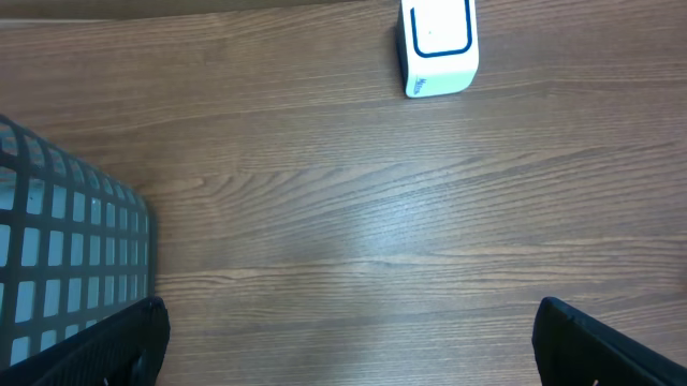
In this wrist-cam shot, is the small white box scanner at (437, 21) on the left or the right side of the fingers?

right

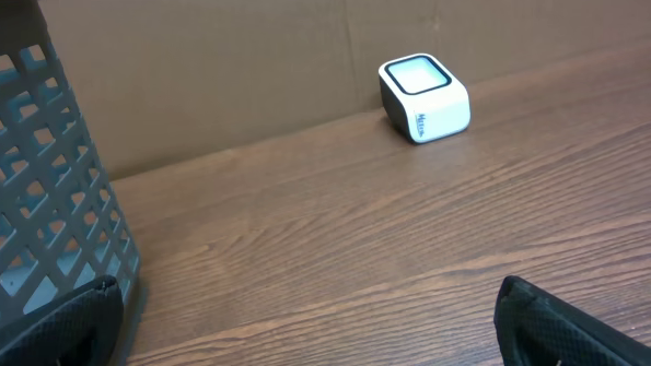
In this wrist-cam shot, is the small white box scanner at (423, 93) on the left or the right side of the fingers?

right

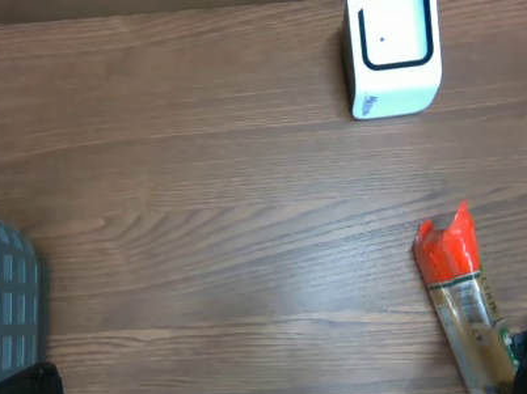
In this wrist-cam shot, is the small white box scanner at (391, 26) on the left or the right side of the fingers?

right

